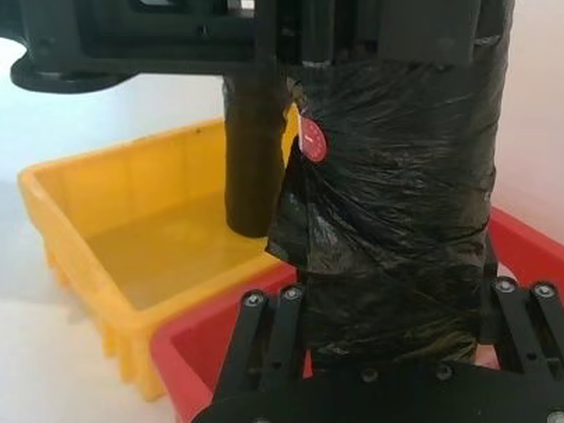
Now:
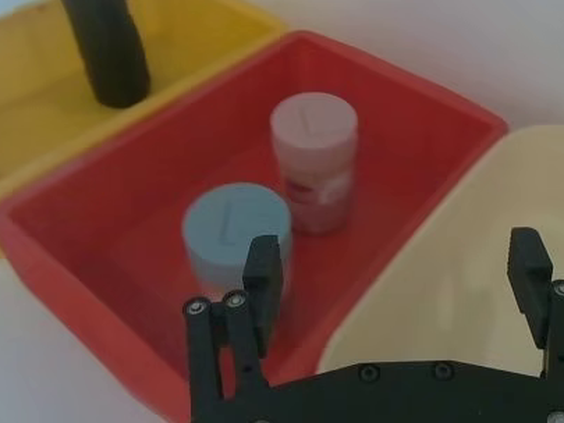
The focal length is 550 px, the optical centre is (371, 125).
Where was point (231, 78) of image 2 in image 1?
hidden
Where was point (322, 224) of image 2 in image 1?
hidden
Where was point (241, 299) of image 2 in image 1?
on the gripper
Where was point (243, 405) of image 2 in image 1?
on the gripper
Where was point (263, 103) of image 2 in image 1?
hidden
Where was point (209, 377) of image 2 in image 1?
on the gripper
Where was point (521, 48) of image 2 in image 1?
out of view
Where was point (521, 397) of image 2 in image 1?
on the gripper
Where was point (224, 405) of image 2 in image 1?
on the gripper
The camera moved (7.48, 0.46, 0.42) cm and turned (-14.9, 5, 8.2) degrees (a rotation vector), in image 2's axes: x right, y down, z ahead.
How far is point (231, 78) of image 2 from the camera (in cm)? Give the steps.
Match in image 1: hidden, so can't triangulate
Depth by eye ≈ 38.9 cm
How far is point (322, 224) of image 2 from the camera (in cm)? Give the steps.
Match in image 1: hidden, so can't triangulate
Depth by eye ≈ 36.0 cm
